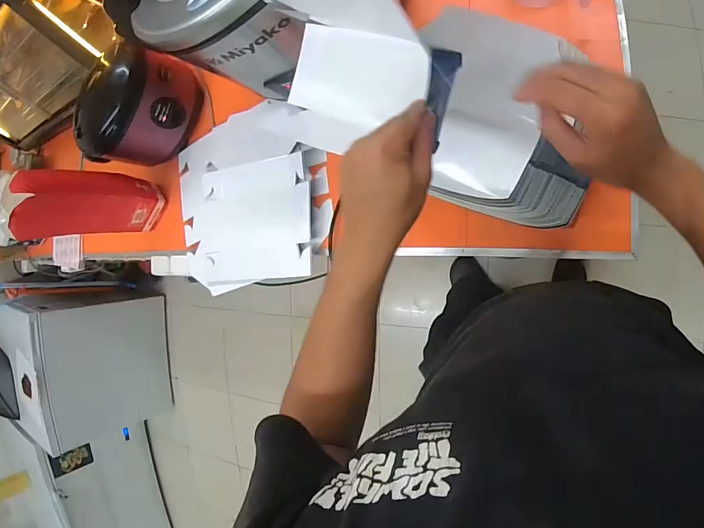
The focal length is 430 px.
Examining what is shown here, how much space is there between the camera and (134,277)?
2100 millimetres

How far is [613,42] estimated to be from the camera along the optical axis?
1.732ft

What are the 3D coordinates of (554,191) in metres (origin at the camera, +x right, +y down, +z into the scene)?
(0.264, -0.100, 0.514)

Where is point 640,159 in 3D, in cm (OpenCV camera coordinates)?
(19.2, -7.6, 23.6)

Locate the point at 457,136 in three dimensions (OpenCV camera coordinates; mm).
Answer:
(178, -228, 716)

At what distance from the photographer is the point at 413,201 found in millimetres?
345

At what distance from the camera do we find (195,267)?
0.899 m

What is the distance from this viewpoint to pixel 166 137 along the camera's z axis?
0.861 meters

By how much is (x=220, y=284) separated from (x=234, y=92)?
81.9cm

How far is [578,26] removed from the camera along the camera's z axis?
0.555 m

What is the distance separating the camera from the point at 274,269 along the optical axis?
0.794 m

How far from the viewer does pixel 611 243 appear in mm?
556

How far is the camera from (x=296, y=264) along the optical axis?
77.2 centimetres
